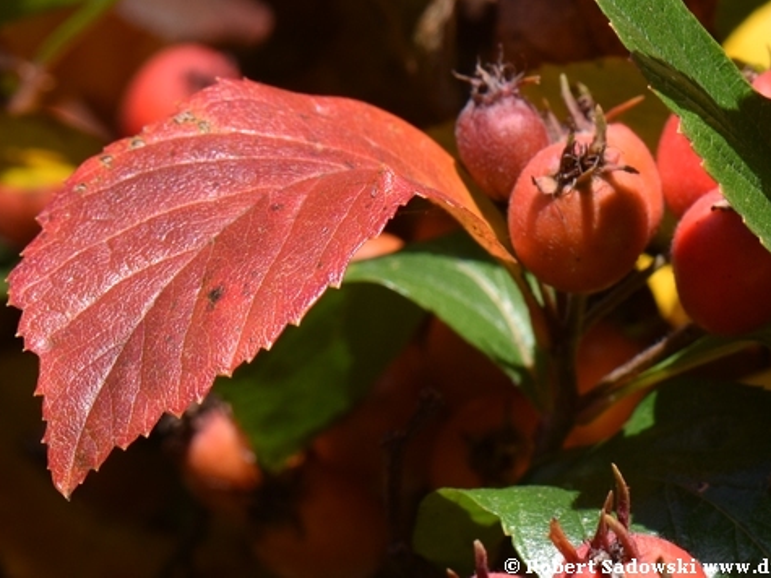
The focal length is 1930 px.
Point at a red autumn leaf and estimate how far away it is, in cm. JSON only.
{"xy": [205, 252], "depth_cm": 15.1}
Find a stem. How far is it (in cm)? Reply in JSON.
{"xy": [645, 370], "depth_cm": 17.0}
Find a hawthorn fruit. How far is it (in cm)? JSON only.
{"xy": [586, 210], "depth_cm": 15.3}
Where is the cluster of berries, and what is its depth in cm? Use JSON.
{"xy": [615, 202], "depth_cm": 15.4}
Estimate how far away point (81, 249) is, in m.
0.152
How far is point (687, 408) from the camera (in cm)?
16.4
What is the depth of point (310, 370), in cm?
19.7
